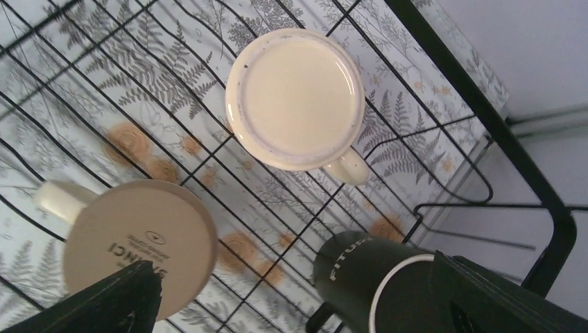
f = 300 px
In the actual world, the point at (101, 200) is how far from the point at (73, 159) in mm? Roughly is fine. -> 119 millimetres
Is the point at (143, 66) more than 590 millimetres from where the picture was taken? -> No
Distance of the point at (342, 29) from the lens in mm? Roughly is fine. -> 342 millimetres
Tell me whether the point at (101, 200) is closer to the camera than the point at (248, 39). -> Yes
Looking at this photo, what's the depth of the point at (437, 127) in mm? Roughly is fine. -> 375 millimetres
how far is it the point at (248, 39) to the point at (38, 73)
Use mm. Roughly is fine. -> 191 millimetres
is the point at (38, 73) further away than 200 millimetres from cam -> Yes
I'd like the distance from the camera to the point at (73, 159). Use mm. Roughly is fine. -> 263 millimetres
